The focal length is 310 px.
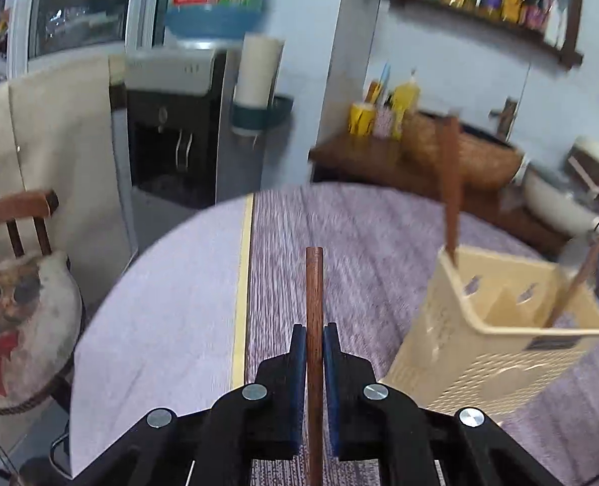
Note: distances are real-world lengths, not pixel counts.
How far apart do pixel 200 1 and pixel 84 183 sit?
0.544m

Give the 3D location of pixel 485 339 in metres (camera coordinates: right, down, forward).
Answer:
(0.091, 0.047, 0.126)

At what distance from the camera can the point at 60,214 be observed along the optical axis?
0.627m

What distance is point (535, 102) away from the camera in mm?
778

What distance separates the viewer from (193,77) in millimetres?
565

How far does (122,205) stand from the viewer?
0.842 meters

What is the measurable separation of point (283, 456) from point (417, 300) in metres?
0.327

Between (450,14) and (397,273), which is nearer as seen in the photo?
(397,273)

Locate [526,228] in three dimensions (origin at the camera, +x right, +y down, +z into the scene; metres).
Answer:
(0.562, -0.042, 0.615)

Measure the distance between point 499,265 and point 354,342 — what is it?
16.3 centimetres

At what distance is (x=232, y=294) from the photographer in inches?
12.79

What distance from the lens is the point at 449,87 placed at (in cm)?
90.9

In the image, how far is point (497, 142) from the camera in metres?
0.800

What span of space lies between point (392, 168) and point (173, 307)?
2.080 feet

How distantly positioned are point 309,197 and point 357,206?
85 millimetres

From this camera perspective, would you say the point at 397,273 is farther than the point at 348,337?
Yes

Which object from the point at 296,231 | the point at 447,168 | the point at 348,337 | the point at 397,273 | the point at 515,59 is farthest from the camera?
the point at 515,59

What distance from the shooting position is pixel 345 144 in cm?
86.1

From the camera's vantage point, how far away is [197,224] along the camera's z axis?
42.2cm

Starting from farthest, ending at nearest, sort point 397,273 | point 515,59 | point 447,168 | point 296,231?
point 515,59 > point 296,231 > point 397,273 > point 447,168

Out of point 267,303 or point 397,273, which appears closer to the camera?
point 267,303

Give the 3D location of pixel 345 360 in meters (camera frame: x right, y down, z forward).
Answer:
(0.014, 0.036, 0.089)

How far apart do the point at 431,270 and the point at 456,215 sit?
0.908 feet
